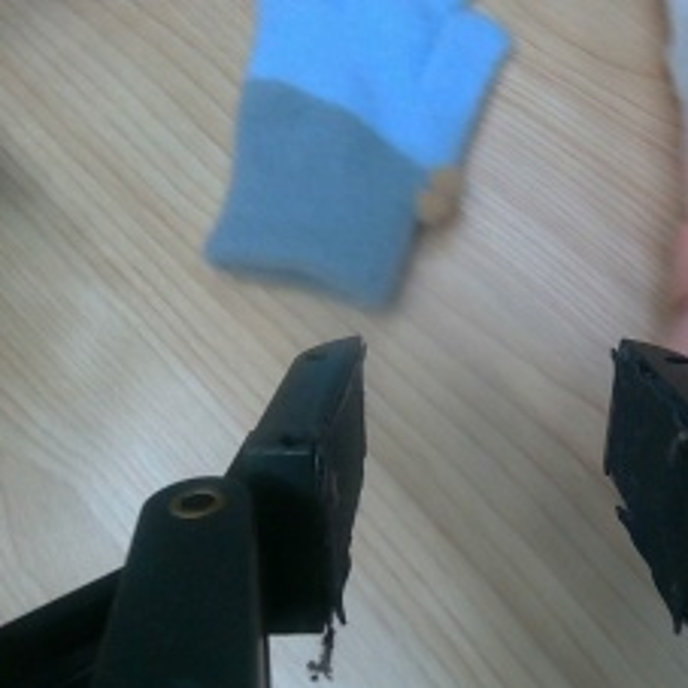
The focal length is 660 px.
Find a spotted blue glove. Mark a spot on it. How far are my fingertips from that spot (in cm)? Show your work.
Where the fingertips would meet: at (475, 401), depth: about 11.2 cm
Spotted blue glove: at (374, 68), depth: about 20.1 cm
Ahead = object depth - fingertip depth = 20.1 - 11.2 = 8.9 cm
Right of the fingertips: about -2.4 cm
Down from the fingertips: about -9.7 cm
Distance = sqrt(ahead^2 + right^2 + down^2) = sqrt(8.9^2 + (-2.4)^2 + (-9.7)^2) = 13.4 cm
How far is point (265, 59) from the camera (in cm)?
20.8
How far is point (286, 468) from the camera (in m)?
0.07
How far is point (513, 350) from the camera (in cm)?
18.2
